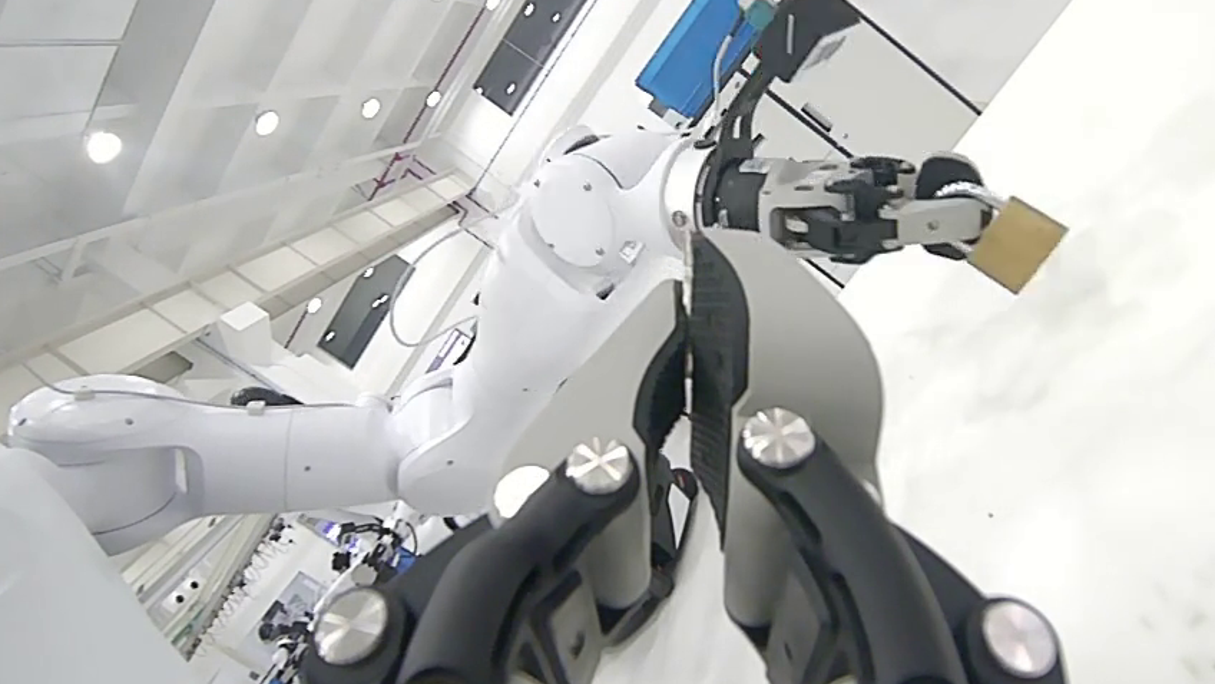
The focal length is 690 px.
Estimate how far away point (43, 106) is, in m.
3.238
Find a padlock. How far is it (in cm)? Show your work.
Position in the image: (1019, 243)
Opposite edges: (995, 280), (1038, 211)
Size in the image = √((1038 - 995)² + (280 - 211)²) = 81 px
Real size ≈ 3.9 cm
Depth = focal length · real size / size in the image = 690 · 3.9 / 81 = 33.2 cm
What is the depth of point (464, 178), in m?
6.368
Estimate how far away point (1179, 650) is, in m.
0.222
